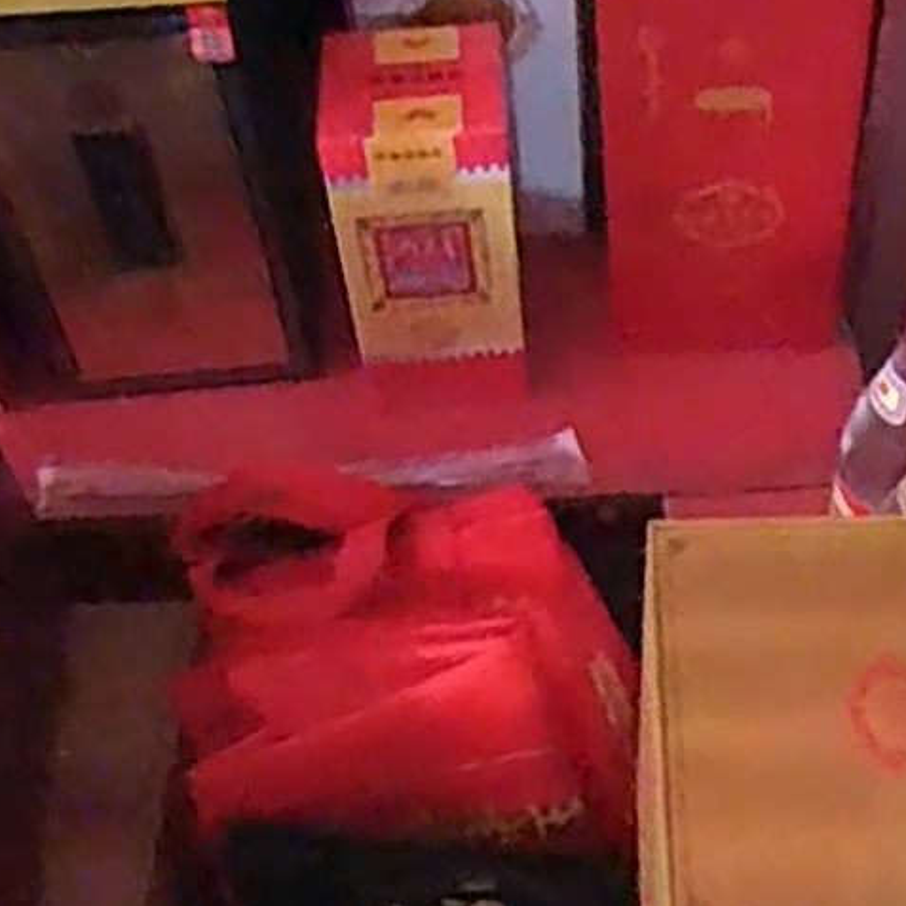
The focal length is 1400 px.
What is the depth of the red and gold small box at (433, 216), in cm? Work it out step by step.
Edge pixels: (407, 27), (429, 362)
Actual size ≈ 21.8 cm
Size in the image = √((429 - 407)² + (362 - 27)²) = 336 px
Depth = focal length · actual size / size in the image = 1400 · 21.8 / 336 = 90.8 cm
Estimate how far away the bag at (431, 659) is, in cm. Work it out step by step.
Edge pixels: (179, 683), (637, 683)
Actual size ≈ 28.4 cm
Size in the image = 637 - 179 = 458 px
Depth = focal length · actual size / size in the image = 1400 · 28.4 / 458 = 86.8 cm
